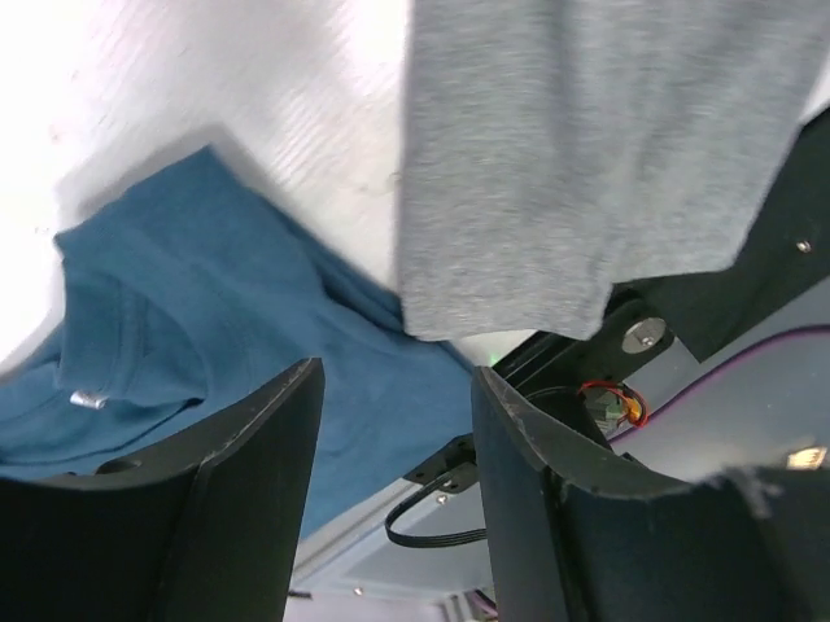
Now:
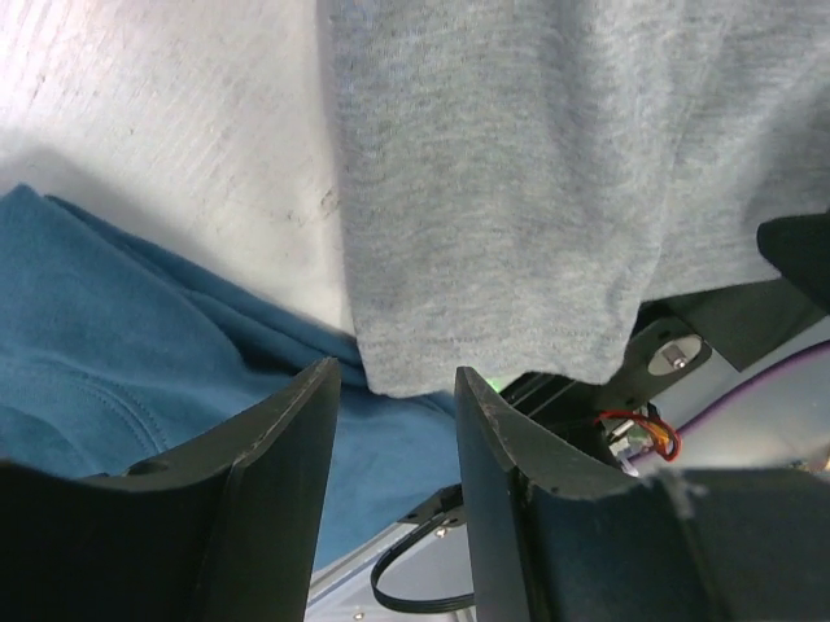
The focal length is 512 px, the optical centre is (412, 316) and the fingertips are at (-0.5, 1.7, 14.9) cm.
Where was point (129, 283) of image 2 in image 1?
[260, 219]
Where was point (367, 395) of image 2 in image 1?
[403, 337]
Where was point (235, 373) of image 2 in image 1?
[319, 296]
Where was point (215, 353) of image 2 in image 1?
[308, 279]
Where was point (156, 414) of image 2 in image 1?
[251, 332]
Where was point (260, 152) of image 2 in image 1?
[353, 139]
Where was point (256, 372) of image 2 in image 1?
[330, 299]
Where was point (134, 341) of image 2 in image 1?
[257, 261]
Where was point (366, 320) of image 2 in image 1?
[409, 274]
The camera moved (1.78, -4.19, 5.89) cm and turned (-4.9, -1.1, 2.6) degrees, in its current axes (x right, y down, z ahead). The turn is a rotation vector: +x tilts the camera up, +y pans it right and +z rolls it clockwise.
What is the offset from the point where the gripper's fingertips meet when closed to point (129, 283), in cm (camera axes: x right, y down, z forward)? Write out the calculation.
Match in image 1: (260, 219)
Lens distortion: small
Corrected for the turn = (260, 219) rotated by (4.9, 1.1, -2.6) degrees = (262, 180)
Shift in x = 262 - 129 = 133 px
Pixels from centre = 262 - 412 = -150 px
Depth = (focal length * move right - pixels from centre * move ahead) / shift = (512 * 1.78 - (-150) * 5.89) / 133 = (911.36 - (-883.5)) / 133 = 1794.86 / 133 = 13.5 cm
Right of the camera = (x - centre x) * depth / focal length = (129 - 412) * 13.5 / 512 = -7.5 cm
Down from the camera = (y - centre y) * depth / focal length = (283 - 316) * 13.5 / 512 = -0.9 cm
Offset = (right, down, depth) - fingertips = (-7.5, -0.9, 13.5) - (-0.5, 1.7, 14.9) = (-7.0, -2.6, -1.4) cm
Would the fingertips close on that exact spot? no
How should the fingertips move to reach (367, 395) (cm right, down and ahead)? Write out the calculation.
Match in image 1: (403, 337)
Lens distortion: small
Corrected for the turn = (403, 337) rotated by (4.9, 1.1, -2.6) degrees = (413, 293)
Shift in y = 293 - 395 = -102 px
Pixels from centre = 293 - 316 = -23 px
Depth = (focal length * move down - pixels from centre * move ahead) / shift = (512 * (-4.19) - (-23) * 5.89) / (-102) = (-2145.28 - (-135.47)) / (-102) = -2009.81 / (-102) = 19.7 cm
Right of the camera = (x - centre x) * depth / focal length = (367 - 412) * 19.7 / 512 = -1.7 cm
Down from the camera = (y - centre y) * depth / focal length = (395 - 316) * 19.7 / 512 = 3.0 cm
Offset = (right, down, depth) - fingertips = (-1.7, 3.0, 19.7) - (-0.5, 1.7, 14.9) = (-1.2, 1.3, 4.8) cm
Would the fingertips close on that exact spot? no
